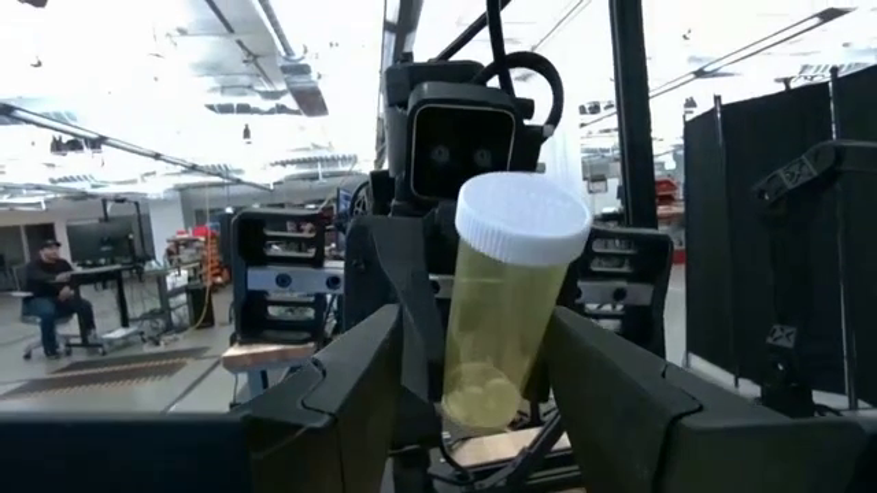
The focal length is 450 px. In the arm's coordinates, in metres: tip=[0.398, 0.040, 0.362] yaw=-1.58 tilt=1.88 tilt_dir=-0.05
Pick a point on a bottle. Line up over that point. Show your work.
Bottle: at (500, 315)
Where the gripper would land: (489, 387)
Gap right in the picture ≈ 0.003 m
Gap up in the picture ≈ -0.017 m (as if seen from straight overhead; perspective puts the point's pixel above the landing spot)
Picture right, in the arm's axes = (cos(yaw), sin(yaw)) = (cos(-1.58), sin(-1.58)) = (-0.009, -1.000)
Picture up, in the arm's axes = (-sin(yaw), cos(yaw)) = (1.000, -0.009)
Move = gap right × picture right + gap up × picture up = 0.003 × (-0.009, -1.000) + (-0.017) × (1.000, -0.009) = (-0.017, -0.003) m
New position = tip + move = (0.398, 0.040) + (-0.017, -0.003) = (0.381, 0.037) m
Length of the move = √((-0.017)² + (-0.003)²) = 0.017 m
Lined up already (within 0.02 m)? 0.017 < 0.02, so yes
